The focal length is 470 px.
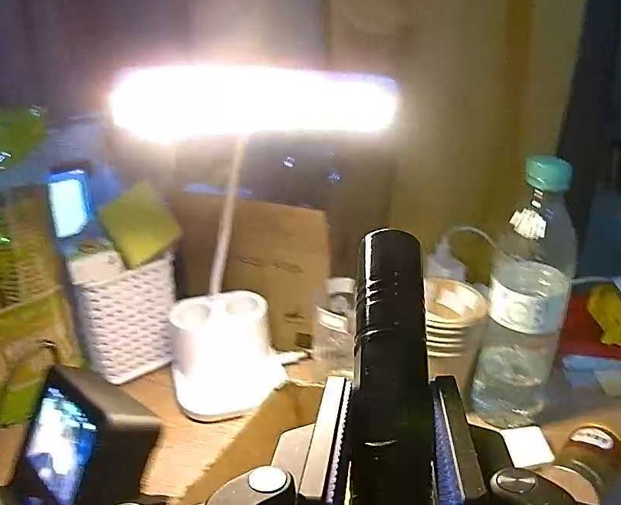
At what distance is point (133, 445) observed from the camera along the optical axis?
0.180 meters

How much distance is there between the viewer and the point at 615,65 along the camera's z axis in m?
0.475

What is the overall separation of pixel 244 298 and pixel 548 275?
273mm

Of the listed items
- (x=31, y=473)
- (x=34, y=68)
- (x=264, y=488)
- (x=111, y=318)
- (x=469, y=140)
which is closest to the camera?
(x=264, y=488)

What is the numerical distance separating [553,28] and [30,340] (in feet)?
1.826

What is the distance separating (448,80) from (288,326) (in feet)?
0.970

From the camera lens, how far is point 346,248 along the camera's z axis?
0.500 meters

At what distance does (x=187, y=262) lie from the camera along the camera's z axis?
18.85 inches

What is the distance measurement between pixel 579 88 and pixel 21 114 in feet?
1.963

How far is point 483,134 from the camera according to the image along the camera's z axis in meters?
0.455

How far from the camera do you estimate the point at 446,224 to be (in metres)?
0.502

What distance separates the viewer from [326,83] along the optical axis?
24.4cm

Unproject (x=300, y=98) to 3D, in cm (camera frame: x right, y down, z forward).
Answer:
(-0.7, -8.4, 25.2)

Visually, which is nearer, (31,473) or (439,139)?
(31,473)

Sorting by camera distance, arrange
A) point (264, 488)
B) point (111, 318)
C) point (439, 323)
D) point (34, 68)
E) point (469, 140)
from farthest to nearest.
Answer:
point (34, 68) > point (469, 140) > point (111, 318) > point (439, 323) > point (264, 488)

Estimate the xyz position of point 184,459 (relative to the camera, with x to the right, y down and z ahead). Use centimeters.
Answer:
(-10.9, 16.7, 35.5)

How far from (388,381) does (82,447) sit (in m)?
0.144

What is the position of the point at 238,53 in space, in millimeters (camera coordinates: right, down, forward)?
(-80, -205, 459)

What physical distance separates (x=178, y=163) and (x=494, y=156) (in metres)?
0.359

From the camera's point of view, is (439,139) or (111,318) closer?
(111,318)

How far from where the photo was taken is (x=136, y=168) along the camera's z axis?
56.8 centimetres

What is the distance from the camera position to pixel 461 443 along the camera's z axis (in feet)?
0.281

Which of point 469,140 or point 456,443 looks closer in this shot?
point 456,443
